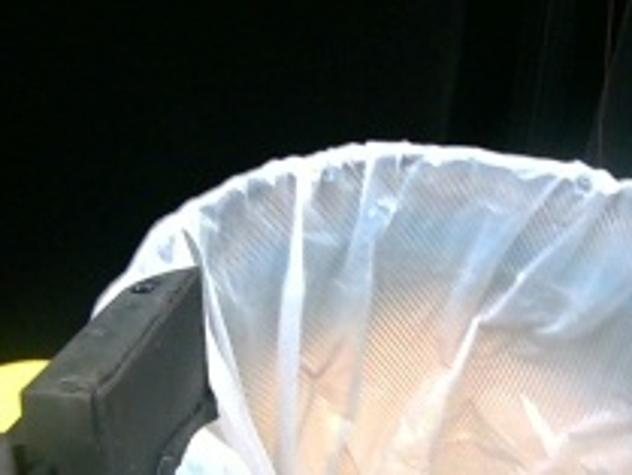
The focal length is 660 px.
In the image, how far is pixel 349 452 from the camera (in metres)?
0.362

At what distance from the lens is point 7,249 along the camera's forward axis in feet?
3.996

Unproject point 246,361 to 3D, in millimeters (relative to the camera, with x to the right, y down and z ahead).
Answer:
(-31, 57, 305)

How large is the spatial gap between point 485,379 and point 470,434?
0.036 meters

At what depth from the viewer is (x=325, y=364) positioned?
34.0 centimetres

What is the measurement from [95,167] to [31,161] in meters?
0.103

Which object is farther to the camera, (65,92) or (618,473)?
(65,92)

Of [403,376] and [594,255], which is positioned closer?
[594,255]

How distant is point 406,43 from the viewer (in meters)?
1.382

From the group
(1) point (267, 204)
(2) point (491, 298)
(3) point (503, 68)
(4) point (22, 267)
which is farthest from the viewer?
(3) point (503, 68)

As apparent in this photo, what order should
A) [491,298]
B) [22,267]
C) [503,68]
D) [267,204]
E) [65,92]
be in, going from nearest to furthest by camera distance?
[267,204]
[491,298]
[65,92]
[22,267]
[503,68]

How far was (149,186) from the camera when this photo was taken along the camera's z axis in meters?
1.281

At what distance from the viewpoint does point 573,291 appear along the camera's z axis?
0.308 meters

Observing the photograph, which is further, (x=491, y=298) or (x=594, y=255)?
(x=491, y=298)

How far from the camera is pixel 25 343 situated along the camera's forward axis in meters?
1.321

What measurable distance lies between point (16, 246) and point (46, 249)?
0.165 feet

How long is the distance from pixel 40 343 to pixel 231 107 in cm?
59.9

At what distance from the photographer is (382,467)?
367 mm

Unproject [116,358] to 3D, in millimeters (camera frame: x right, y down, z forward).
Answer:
(-22, 13, 74)

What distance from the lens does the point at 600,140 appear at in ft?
5.093

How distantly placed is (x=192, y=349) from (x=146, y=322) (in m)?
0.014

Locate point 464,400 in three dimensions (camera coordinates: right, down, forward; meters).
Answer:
(0.082, 0.090, 0.352)

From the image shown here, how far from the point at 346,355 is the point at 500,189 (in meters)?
0.116
